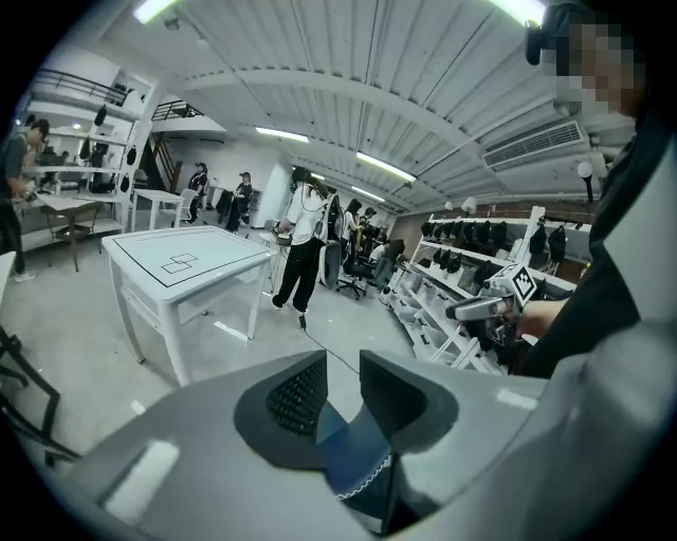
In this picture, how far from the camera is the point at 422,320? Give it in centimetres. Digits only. 184.3
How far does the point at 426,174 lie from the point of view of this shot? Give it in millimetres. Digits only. 2807
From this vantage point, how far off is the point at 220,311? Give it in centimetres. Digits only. 126.9
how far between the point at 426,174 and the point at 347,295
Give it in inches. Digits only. 115.8
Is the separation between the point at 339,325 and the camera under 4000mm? Yes
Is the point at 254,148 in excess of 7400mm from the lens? No
